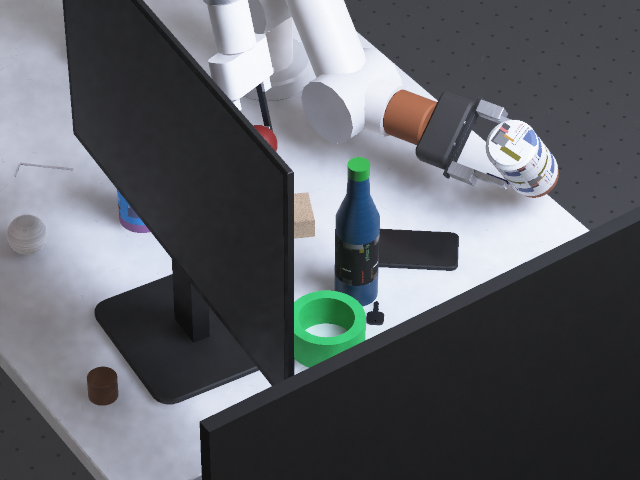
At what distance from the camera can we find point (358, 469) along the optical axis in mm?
2854

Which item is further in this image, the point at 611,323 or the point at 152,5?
the point at 152,5

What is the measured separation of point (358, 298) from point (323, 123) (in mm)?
305

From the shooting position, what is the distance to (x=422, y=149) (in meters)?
3.35

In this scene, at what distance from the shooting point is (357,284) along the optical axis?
10.621 ft

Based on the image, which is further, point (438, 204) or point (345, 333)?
point (438, 204)

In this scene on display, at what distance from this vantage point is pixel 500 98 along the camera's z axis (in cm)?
496.4

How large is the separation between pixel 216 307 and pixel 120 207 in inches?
15.18

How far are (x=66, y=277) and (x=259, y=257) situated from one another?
54.4 cm

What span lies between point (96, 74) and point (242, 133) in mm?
451

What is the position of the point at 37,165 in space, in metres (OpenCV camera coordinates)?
(-0.414, -0.109, 3.482)

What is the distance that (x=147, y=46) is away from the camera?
2937 millimetres

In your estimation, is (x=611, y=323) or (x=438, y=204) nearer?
(x=611, y=323)

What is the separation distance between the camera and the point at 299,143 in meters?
3.53

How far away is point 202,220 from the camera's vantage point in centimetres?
297.4

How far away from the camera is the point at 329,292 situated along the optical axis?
3.22m

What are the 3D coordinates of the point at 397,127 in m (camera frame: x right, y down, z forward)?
(0.110, -0.160, 3.374)
